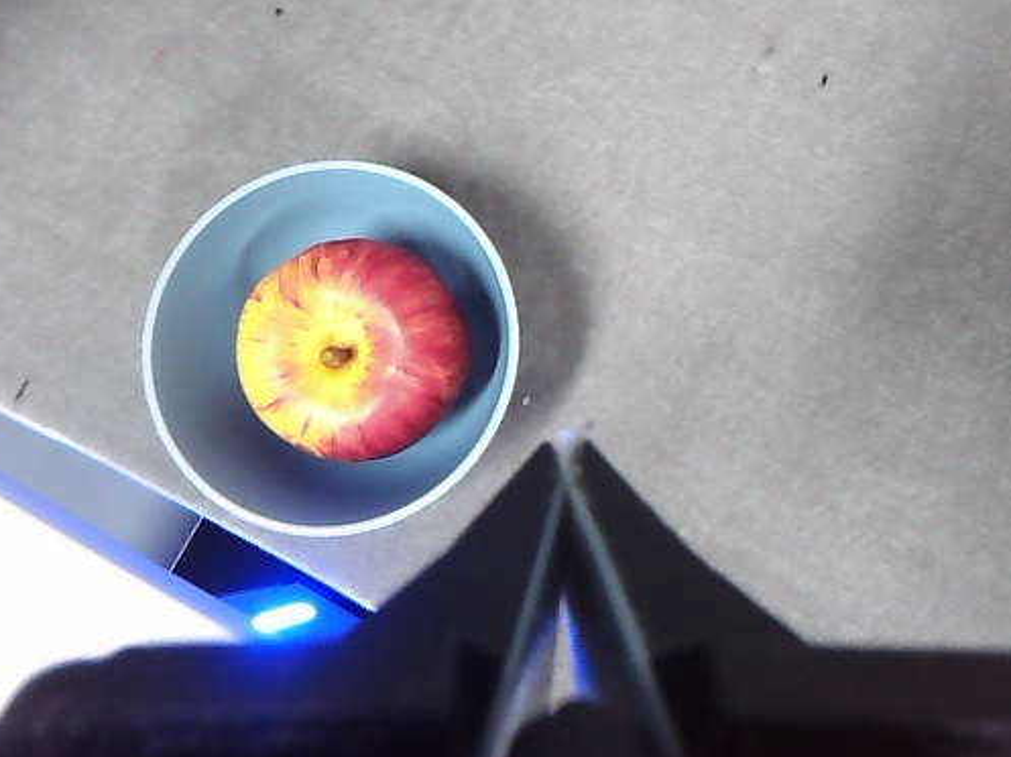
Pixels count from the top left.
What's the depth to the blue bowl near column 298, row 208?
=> That's 32.3 cm.
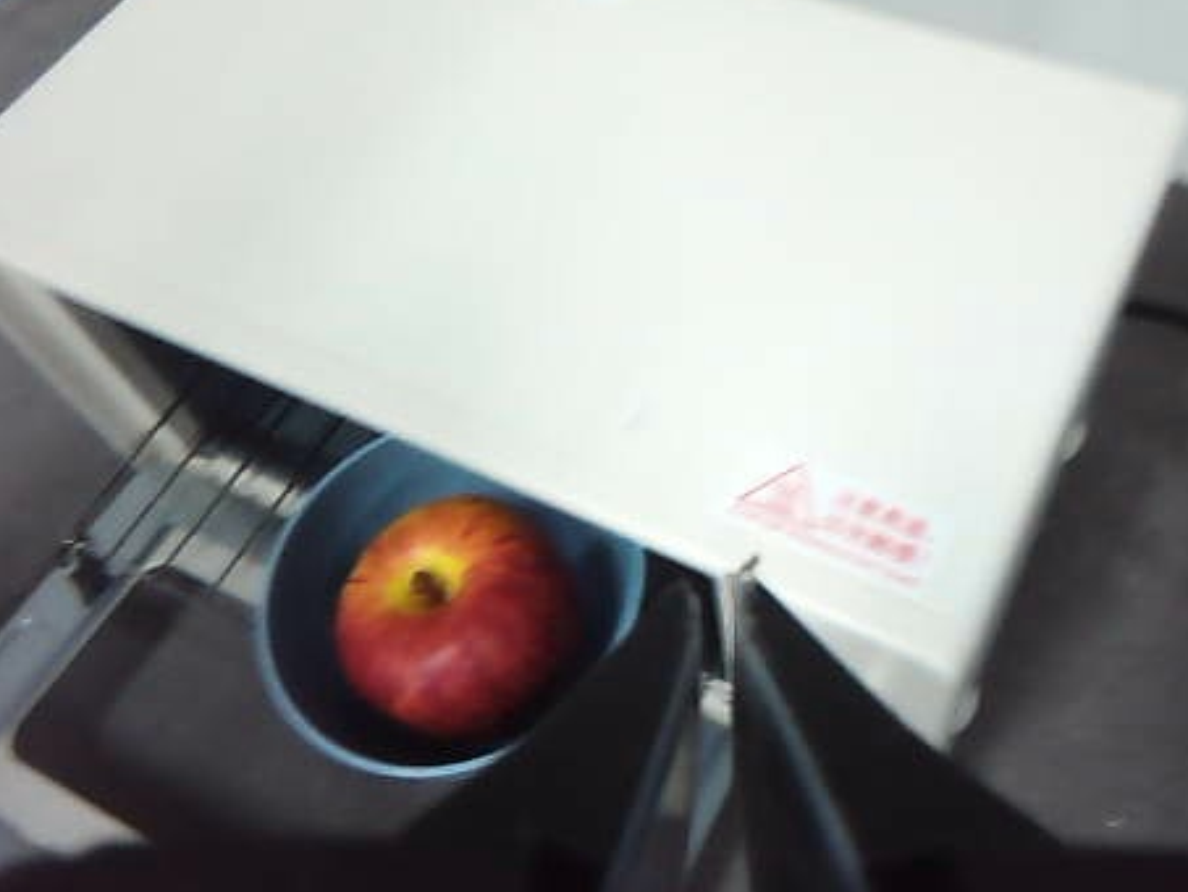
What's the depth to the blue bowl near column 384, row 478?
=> That's 40.3 cm.
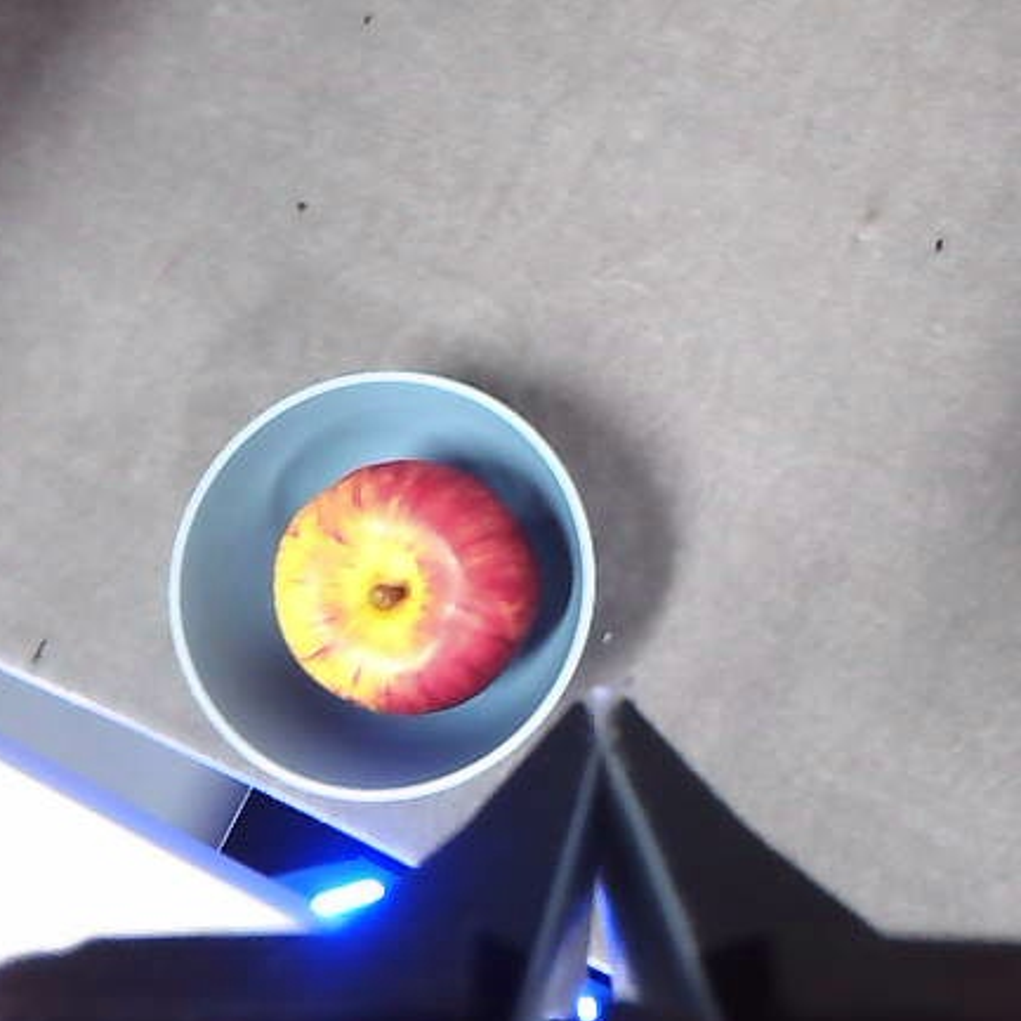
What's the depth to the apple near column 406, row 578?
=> That's 29.0 cm.
